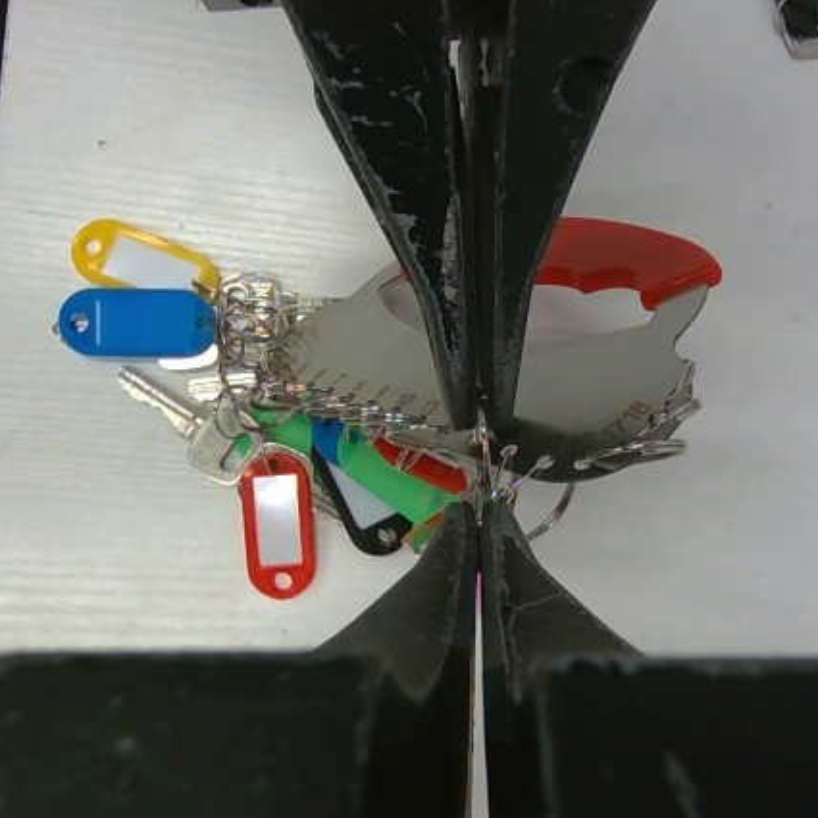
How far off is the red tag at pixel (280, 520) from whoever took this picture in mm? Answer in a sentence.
That's 247 millimeters.
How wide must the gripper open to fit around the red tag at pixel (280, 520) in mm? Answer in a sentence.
I'd estimate 22 millimeters.
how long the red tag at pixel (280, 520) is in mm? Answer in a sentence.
It comes to about 48 millimeters.
